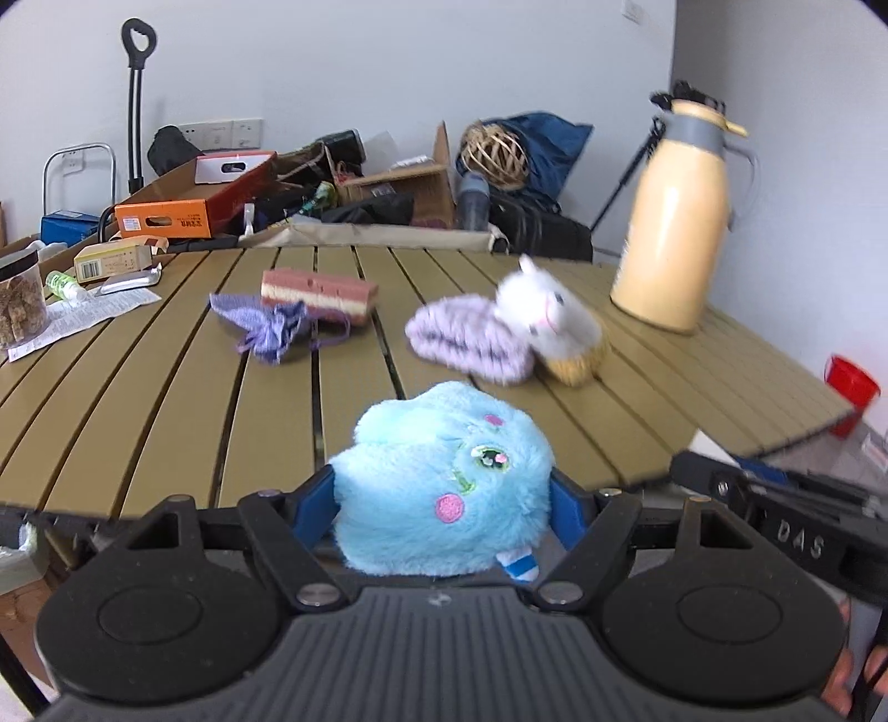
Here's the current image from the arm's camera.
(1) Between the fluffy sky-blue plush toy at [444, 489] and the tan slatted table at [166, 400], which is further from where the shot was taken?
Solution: tan slatted table
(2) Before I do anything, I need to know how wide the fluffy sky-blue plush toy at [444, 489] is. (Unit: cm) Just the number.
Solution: 7.2
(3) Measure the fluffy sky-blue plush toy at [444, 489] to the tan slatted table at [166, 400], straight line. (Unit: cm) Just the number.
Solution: 23.5
